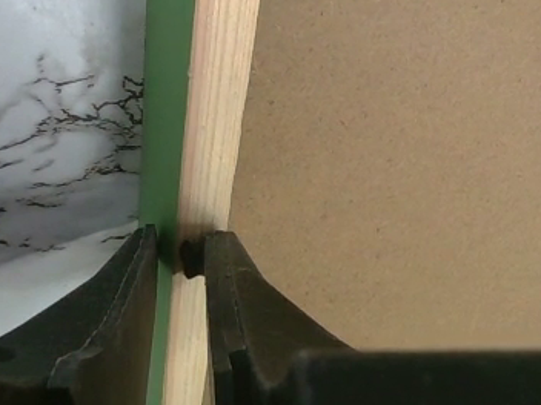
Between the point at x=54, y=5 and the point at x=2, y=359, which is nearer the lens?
The point at x=2, y=359.
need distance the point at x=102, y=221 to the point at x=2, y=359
Best guess: 83 millimeters.
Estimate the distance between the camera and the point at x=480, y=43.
175 millimeters from the camera.
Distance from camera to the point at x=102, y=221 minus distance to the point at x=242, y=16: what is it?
By about 34 millimeters.
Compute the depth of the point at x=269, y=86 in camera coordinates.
150 millimeters from the camera.
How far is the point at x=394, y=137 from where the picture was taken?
The point at x=394, y=137 sits about 180 millimeters away.
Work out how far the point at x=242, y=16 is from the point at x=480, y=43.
About 87 millimeters apart.
